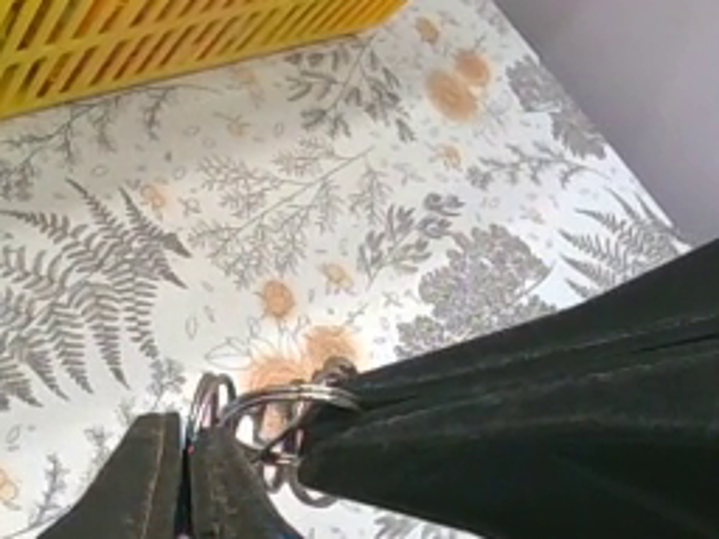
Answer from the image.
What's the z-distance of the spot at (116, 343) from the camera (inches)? 19.4 in
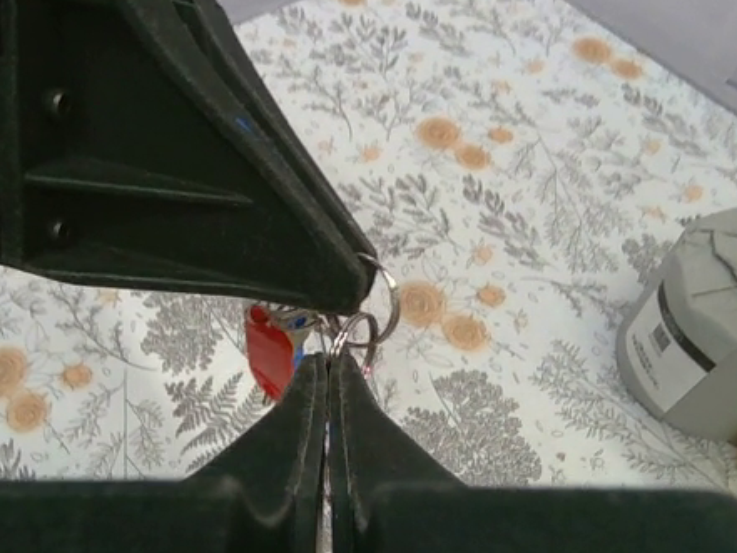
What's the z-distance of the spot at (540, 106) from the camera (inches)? 24.4 in
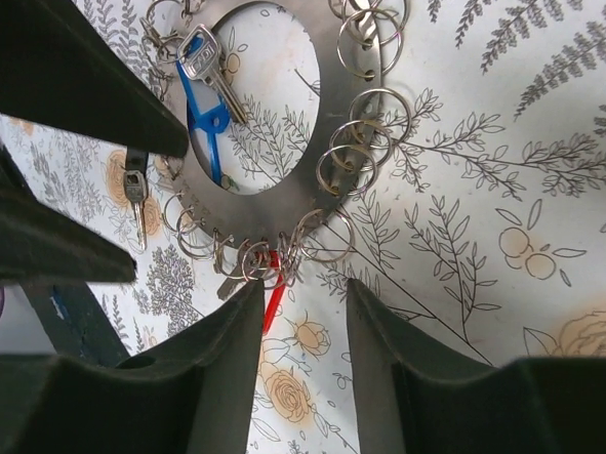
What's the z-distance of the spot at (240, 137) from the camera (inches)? 7.9 in
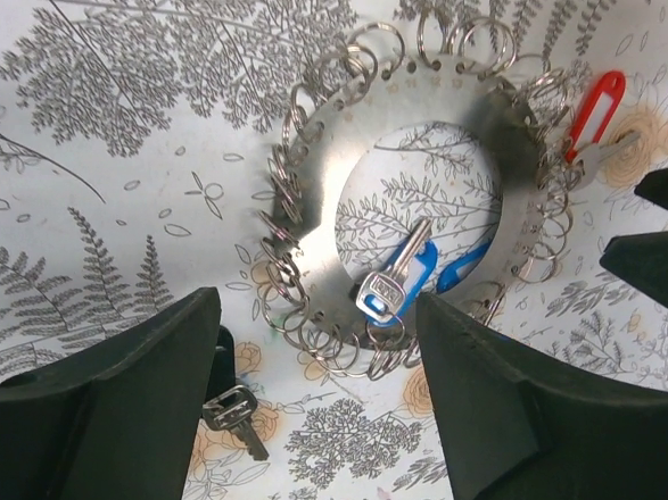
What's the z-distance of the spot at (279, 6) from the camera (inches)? 6.2 in
